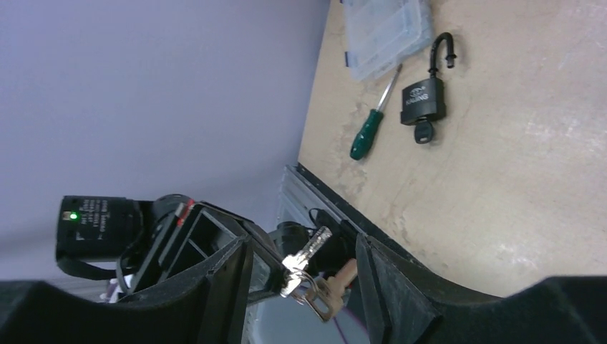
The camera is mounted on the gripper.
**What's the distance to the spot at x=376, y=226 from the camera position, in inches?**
19.6 inches

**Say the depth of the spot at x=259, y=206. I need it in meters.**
0.795 meters

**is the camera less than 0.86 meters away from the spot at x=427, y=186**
yes

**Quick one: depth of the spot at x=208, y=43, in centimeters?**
59.4 centimeters

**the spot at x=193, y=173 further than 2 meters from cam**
no

